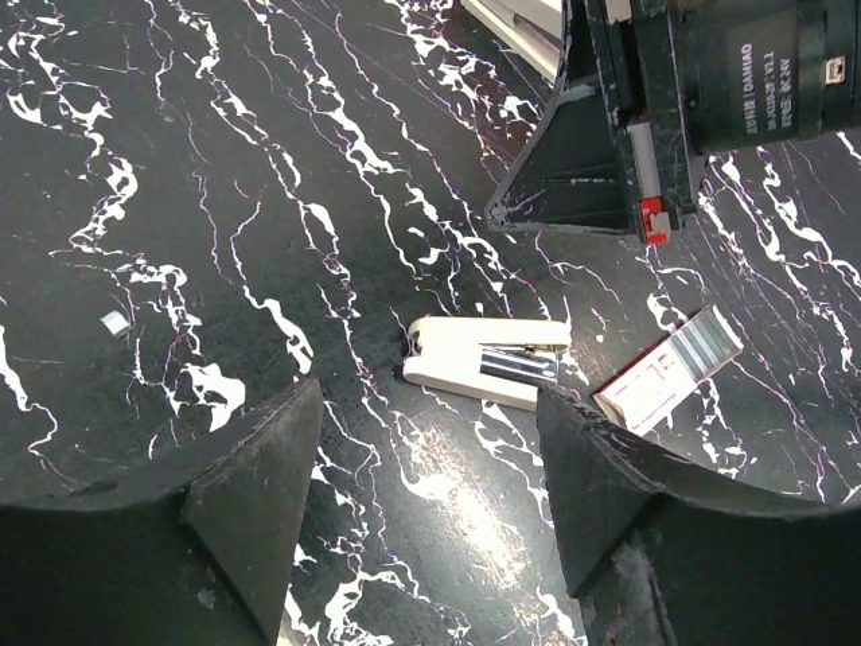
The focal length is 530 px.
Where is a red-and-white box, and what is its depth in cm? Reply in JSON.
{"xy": [669, 370], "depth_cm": 36.6}
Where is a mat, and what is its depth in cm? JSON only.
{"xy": [203, 202], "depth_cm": 33.6}
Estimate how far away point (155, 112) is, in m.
0.346
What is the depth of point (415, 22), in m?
0.415
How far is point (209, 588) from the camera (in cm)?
7.7
